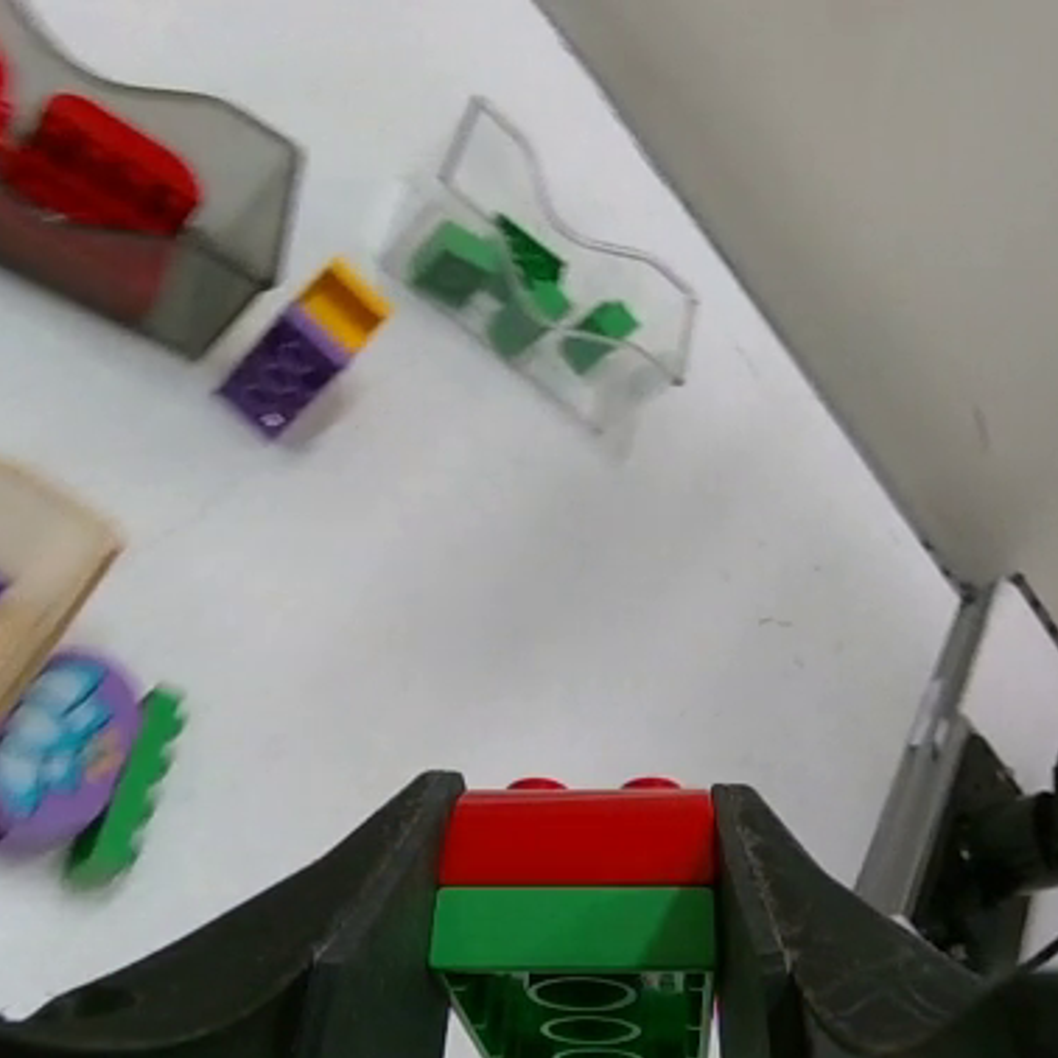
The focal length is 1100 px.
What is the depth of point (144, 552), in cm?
41.2
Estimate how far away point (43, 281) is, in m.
0.41
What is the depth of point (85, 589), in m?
0.33
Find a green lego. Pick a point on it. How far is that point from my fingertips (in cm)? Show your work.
Where the fingertips would meet: pixel (585, 806), depth ≈ 14.9 cm
Green lego: pixel (102, 852), depth ≈ 33.6 cm
Forward = object depth − fingertip depth = 33.6 − 14.9 = 18.7 cm
Right of the fingertips ≈ -15.6 cm
Down from the fingertips ≈ 3.6 cm
Distance = √(forward² + right² + down²) = √(18.7² + (-15.6)² + 3.6²) = 24.6 cm
